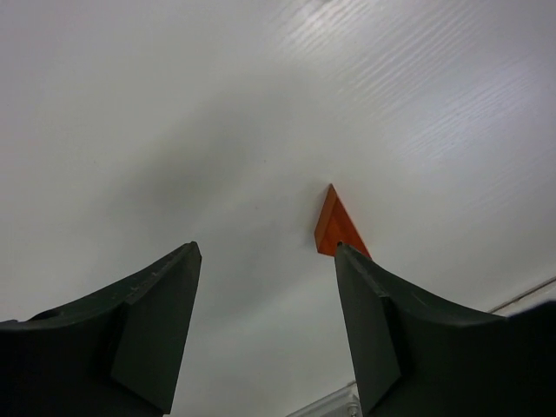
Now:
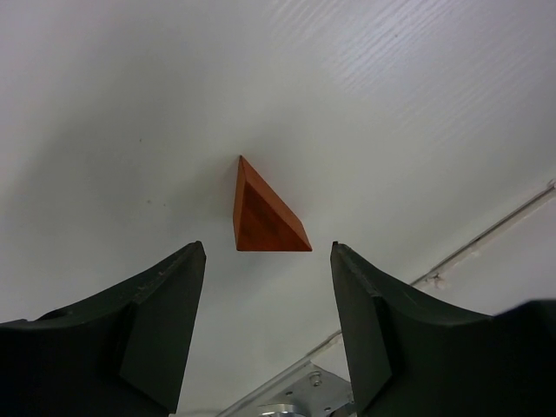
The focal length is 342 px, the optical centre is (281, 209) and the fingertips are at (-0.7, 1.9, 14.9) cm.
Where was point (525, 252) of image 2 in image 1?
out of view
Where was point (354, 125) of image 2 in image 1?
[420, 175]
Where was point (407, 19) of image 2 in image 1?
[468, 103]
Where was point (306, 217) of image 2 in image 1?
[373, 244]
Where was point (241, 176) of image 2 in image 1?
[328, 201]
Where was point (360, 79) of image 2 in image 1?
[428, 141]
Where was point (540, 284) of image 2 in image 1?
out of view
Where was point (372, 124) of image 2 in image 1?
[434, 176]
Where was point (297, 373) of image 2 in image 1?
[336, 402]
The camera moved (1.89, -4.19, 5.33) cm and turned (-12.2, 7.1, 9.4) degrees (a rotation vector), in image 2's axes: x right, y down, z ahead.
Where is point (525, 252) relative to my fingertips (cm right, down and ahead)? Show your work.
Match in image 1: out of view, so can't triangulate
Depth by eye ≈ 25.8 cm
Right of the camera ≈ 18.7 cm
Down from the camera ≈ 3.3 cm
From the fingertips = (right, down, depth) − fingertips = (18.7, 3.3, 25.8) − (-0.7, 1.9, 14.9) = (19.4, 1.4, 10.9) cm
Would closing now pinch that exact spot? no
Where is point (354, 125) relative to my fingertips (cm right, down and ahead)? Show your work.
Match in image 1: (420, 175)
Lens distortion: small
With the camera's turn undone = (420, 175) rotated by (12.2, -7.1, -9.4) degrees = (365, 82)
Parallax in y = 82 − 125 = -43 px
Pixels from centre = 82 − 209 = -127 px
Depth = (focal length × move down − pixels from centre × move ahead) / parallax = (342 × (-4.19) − (-127) × 5.33) / (-43) = (-1432.98 − (-676.91)) / (-43) = -756.07 / (-43) = 17.6 cm
Right of the camera = (x − centre x) × depth / focal length = (354 − 281) × 17.6 / 342 = 3.8 cm
Down from the camera = (y − centre y) × depth / focal length = (125 − 209) × 17.6 / 342 = -4.3 cm
From the fingertips = (right, down, depth) − fingertips = (3.8, -4.3, 17.6) − (-0.7, 1.9, 14.9) = (4.5, -6.2, 2.7) cm
Would closing now pinch that exact spot? no
